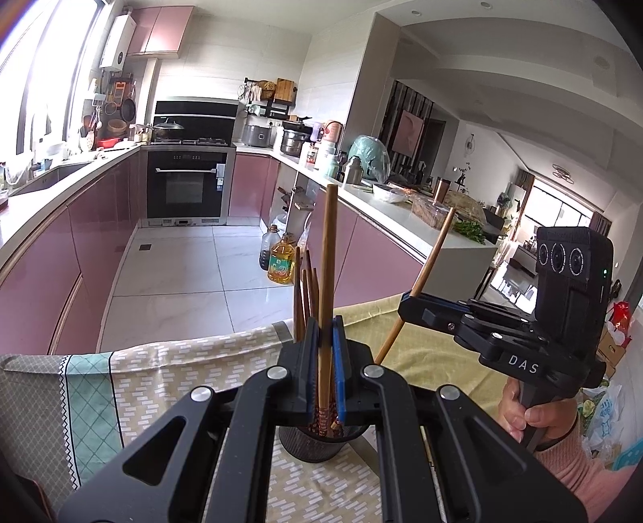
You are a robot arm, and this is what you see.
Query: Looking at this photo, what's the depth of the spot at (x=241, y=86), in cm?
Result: 204.6 centimetres
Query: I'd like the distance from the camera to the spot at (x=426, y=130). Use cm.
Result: 353.2 centimetres
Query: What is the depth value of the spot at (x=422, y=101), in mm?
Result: 3163 millimetres
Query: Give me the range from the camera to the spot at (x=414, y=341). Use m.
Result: 0.450 metres
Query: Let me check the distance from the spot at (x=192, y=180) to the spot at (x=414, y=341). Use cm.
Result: 218.2 centimetres
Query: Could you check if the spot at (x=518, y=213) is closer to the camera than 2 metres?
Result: no
